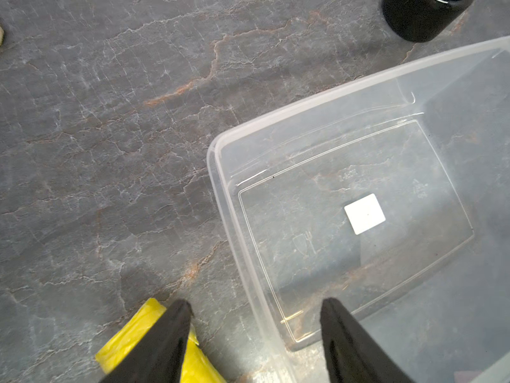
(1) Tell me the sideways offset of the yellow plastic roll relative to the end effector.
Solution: From here, 3.9 centimetres left.
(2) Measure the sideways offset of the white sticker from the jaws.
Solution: For the white sticker: 12.5 centimetres right.
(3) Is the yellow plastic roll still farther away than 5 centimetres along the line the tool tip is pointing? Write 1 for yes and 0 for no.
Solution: 0
